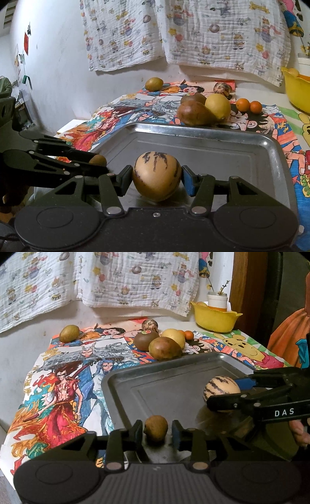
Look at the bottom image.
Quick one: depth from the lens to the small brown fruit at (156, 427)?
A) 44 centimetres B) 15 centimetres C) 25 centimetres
B
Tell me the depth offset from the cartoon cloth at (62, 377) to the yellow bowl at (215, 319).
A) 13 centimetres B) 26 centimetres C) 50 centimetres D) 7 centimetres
B
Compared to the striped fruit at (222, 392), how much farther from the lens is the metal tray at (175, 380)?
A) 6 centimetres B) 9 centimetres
B
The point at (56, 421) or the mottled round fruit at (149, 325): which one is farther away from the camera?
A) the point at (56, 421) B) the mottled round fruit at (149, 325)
B
